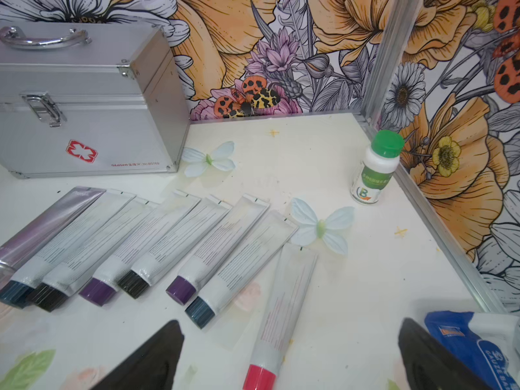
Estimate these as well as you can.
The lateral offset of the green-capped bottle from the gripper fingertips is 0.135 m right.
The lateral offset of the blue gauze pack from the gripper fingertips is 0.205 m right.
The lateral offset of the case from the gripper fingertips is 0.290 m left.
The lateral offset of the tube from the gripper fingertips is 0.012 m left.
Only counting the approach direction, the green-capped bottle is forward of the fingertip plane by 0.265 m.
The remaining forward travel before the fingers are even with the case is 0.254 m.
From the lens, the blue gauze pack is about 0.247 m away.
